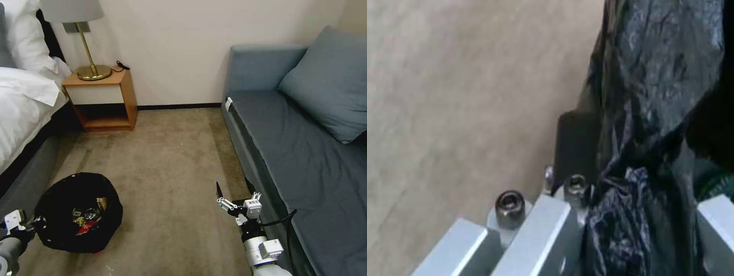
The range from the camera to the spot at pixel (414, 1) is 39.6 centimetres.
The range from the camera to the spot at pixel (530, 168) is 37.4 centimetres.
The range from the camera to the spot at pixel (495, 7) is 41.3 centimetres.
